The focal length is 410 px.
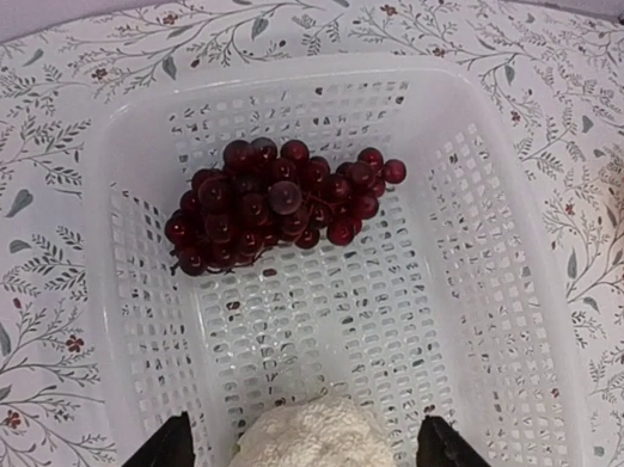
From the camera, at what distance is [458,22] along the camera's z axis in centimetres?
41.6

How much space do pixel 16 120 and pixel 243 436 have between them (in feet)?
1.14

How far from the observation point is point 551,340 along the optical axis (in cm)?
22.0

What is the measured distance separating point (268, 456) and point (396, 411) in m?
0.12

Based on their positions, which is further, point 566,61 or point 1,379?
point 566,61

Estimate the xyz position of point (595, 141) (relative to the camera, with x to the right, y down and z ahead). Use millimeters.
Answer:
(342, -110, 400)

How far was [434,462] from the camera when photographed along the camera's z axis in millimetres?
79

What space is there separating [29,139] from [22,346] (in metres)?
0.19

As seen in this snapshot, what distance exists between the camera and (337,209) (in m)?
0.30

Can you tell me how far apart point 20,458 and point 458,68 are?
1.471ft

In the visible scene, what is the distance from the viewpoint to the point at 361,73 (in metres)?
0.24

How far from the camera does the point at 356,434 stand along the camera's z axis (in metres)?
0.22

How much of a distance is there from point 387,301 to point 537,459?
0.550ft

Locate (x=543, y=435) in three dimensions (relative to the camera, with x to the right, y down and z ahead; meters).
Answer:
(0.157, 0.137, 0.223)

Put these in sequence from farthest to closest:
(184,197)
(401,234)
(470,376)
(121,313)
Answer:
(401,234)
(470,376)
(184,197)
(121,313)

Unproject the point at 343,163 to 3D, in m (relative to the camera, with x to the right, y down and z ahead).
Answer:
(0.025, -0.054, 0.311)

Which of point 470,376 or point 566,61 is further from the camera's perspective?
point 566,61

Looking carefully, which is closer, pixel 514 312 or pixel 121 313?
pixel 121 313

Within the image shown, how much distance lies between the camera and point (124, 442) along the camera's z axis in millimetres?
171

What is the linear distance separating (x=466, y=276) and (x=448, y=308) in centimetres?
3.5

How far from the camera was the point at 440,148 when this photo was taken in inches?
11.48

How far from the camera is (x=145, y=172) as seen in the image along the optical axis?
0.25 m

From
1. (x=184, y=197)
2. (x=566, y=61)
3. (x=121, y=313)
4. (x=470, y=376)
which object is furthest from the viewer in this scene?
(x=566, y=61)
